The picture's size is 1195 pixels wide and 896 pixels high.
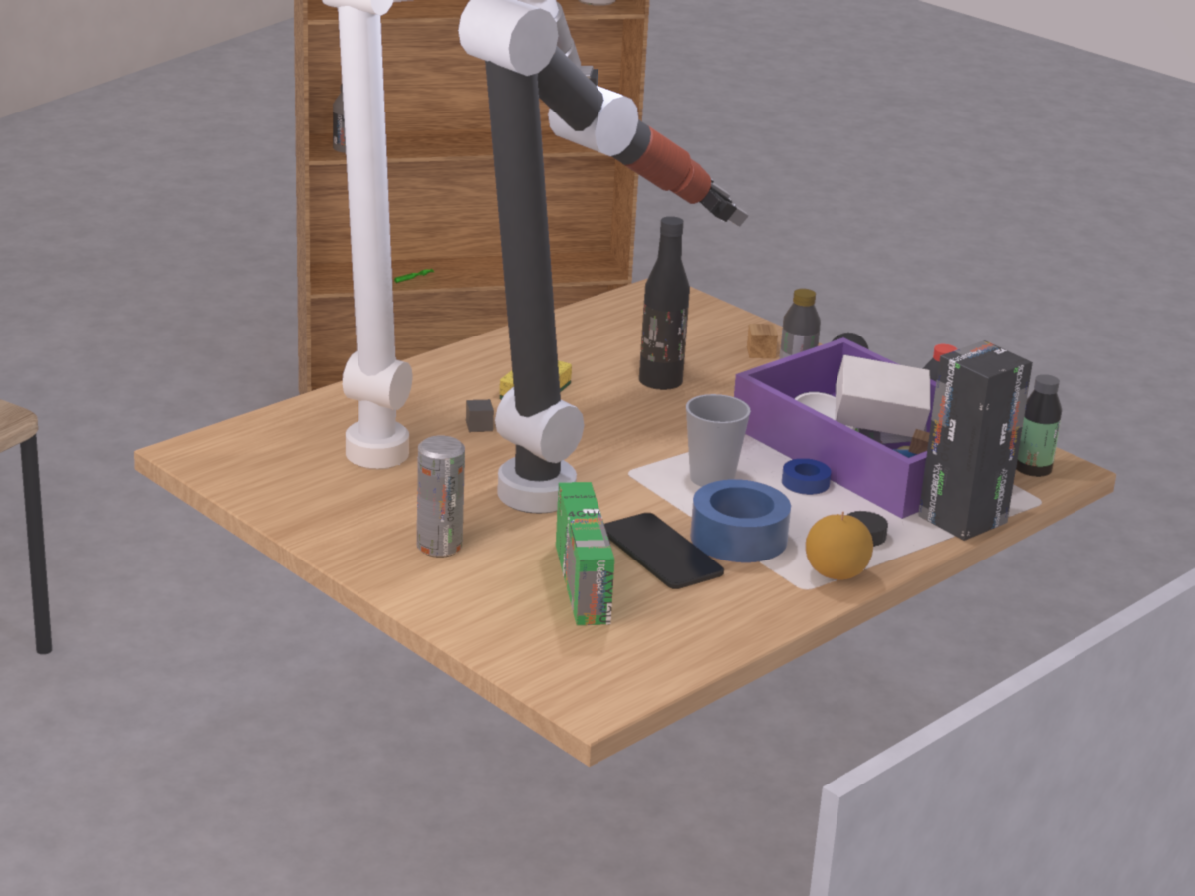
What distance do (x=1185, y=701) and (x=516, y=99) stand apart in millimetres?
979

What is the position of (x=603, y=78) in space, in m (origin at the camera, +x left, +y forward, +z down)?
(-0.014, 4.668, -0.789)

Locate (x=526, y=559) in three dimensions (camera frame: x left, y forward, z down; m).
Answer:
(0.082, 2.514, 0.128)

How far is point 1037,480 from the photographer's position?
9.033 feet

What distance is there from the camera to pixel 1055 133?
6675 mm

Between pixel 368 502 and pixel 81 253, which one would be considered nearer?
pixel 368 502

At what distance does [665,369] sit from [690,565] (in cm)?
47.7

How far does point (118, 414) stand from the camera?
4688 mm

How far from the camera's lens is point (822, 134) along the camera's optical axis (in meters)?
6.55

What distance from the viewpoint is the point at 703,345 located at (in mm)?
3063

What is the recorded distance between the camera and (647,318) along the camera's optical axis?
2.89 m

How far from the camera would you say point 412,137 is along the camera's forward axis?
458.4cm

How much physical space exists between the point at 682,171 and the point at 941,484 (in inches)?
19.12

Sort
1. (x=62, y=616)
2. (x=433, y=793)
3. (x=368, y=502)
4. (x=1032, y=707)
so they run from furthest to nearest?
(x=62, y=616), (x=433, y=793), (x=368, y=502), (x=1032, y=707)

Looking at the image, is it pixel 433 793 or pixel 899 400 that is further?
pixel 433 793

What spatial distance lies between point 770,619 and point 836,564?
10.7 cm

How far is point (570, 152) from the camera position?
179.23 inches
